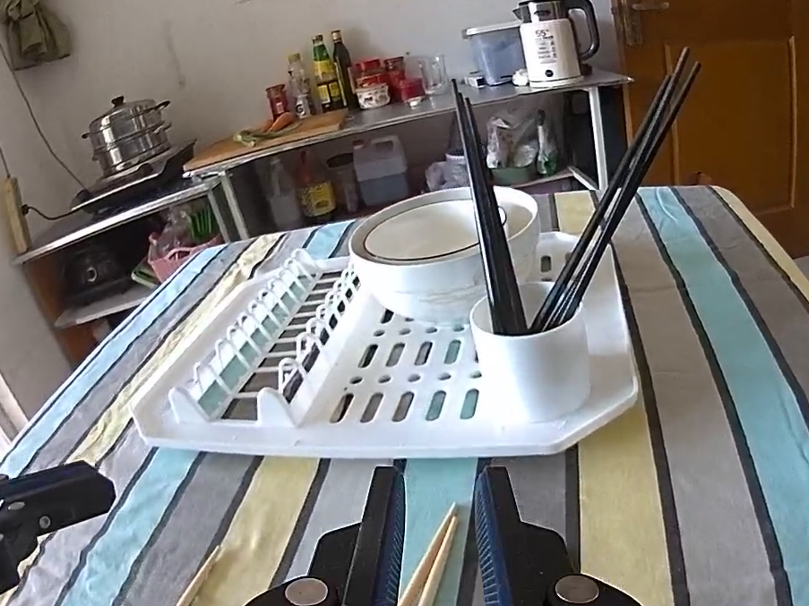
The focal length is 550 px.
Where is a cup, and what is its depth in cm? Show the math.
Location: (536, 378)
Edge pixels: (478, 364), (588, 352)
Apparent size = sqrt((588 - 478)^2 + (364 - 352)^2) = 111 px
Real size: about 6.4 cm
Distance from the camera = focal length * real size / apparent size = 550 * 6.4 / 111 = 31.7 cm
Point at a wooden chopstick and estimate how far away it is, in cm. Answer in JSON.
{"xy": [426, 596], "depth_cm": 24.8}
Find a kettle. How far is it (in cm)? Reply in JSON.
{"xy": [555, 58], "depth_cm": 124.0}
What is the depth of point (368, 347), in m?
0.447
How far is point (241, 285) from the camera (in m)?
0.594
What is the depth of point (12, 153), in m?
1.289
